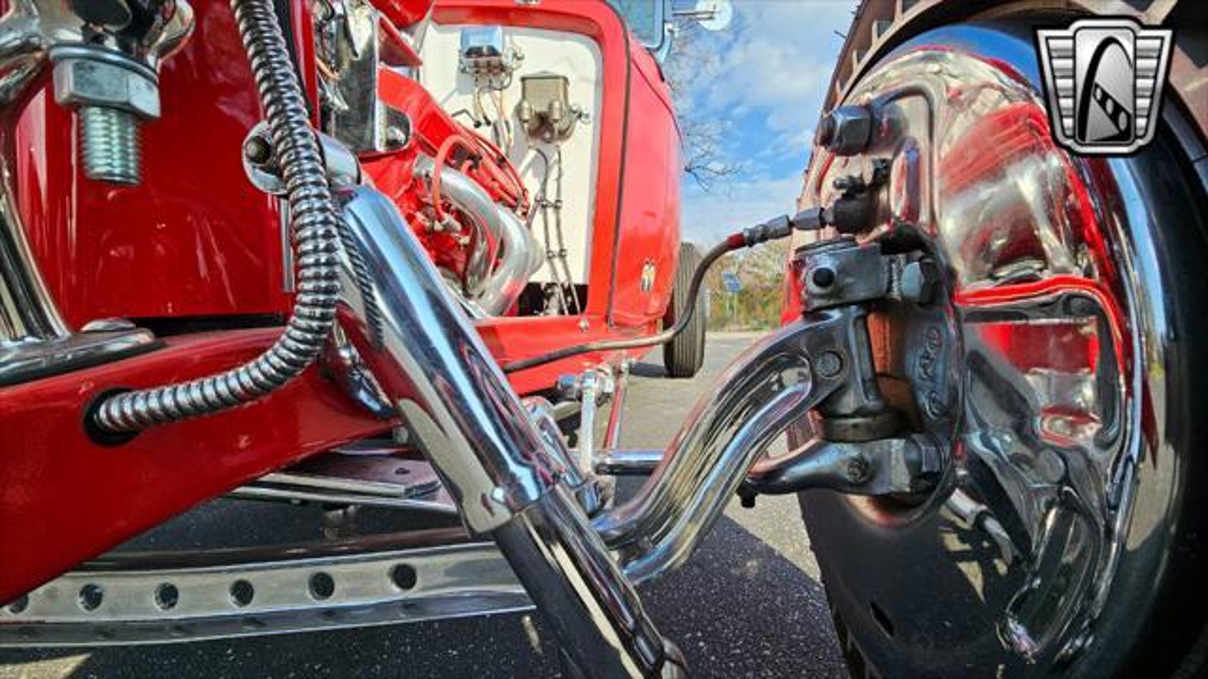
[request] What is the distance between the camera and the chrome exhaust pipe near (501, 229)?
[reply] roughly 1.076 metres
